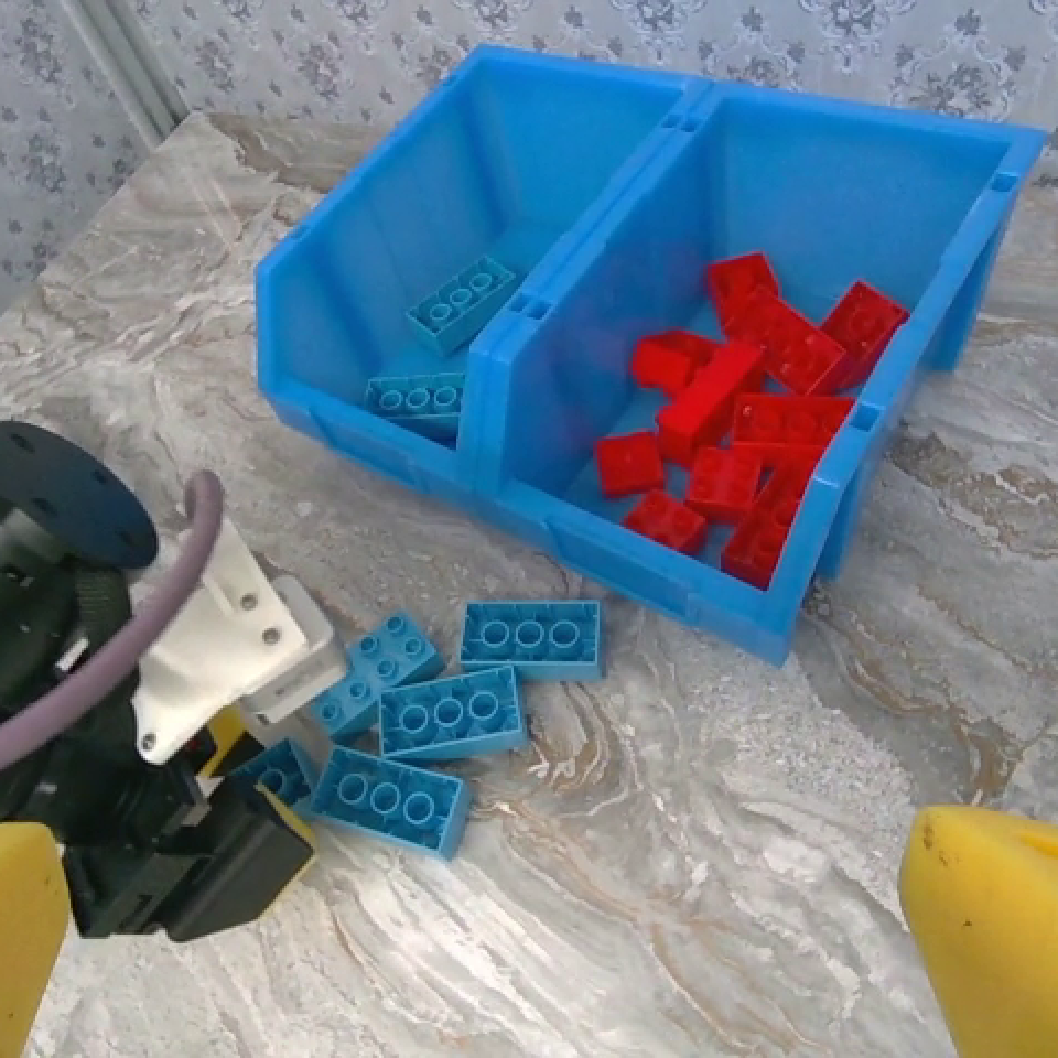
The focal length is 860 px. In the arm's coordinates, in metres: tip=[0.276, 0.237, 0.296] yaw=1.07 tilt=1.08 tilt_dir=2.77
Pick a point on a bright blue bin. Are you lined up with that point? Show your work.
Bright blue bin: pixel (492, 329)
Spot straight below the gripper: (669, 1055)
Gap right in the image ≈ -0.029 m
Gap up in the image ≈ 0.263 m
Image right, in the arm's axes = (cos(yaw), sin(yaw)) = (cos(1.07), sin(1.07)) = (0.480, 0.877)
Image up, in the arm's axes = (-sin(yaw), cos(yaw)) = (-0.877, 0.480)
Move = gap right × image right + gap up × image up = -0.029 × (0.480, 0.877) + 0.263 × (-0.877, 0.480) = (-0.245, 0.101) m
Goal = tip + move = (0.276, 0.237) + (-0.245, 0.101) = (0.031, 0.338) m
Distance to move = √((-0.245)² + 0.101²) = 0.265 m
Lined up (within 0.02 m)? 0.265 ≥ 0.02, so no
